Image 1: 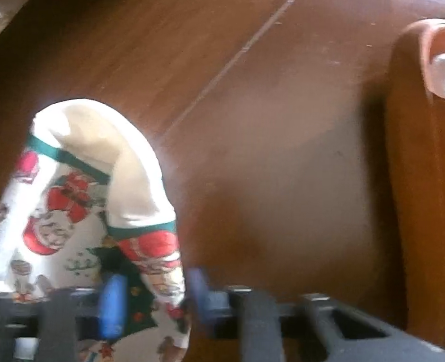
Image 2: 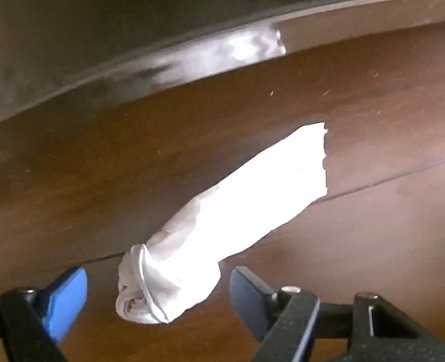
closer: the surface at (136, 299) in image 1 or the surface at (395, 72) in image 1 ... The surface at (136, 299) in image 1.
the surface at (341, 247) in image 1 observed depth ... 18.7 centimeters.
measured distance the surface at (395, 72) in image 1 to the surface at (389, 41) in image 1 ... 3.6 centimeters.
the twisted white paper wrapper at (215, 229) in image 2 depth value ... 17.7 centimeters.
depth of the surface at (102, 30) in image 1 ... 18.4 centimeters.
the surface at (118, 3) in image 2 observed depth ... 10.9 centimeters.
